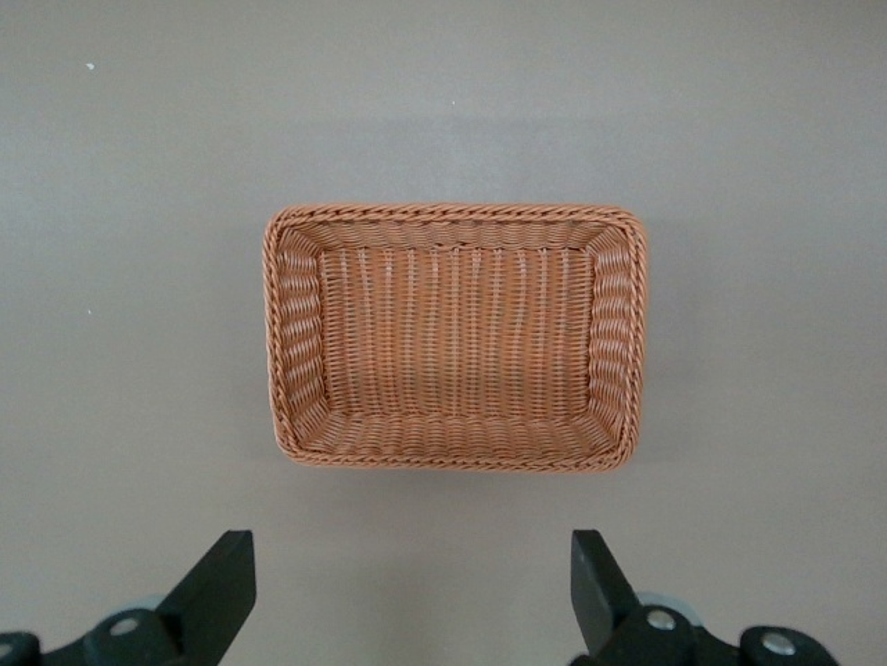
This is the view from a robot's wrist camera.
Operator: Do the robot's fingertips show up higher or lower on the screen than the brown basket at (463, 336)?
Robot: lower
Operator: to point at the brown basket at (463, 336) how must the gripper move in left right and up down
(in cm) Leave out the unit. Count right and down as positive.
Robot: +2.6, -3.1
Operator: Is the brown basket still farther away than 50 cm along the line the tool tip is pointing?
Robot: no
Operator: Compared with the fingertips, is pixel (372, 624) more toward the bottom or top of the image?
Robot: bottom
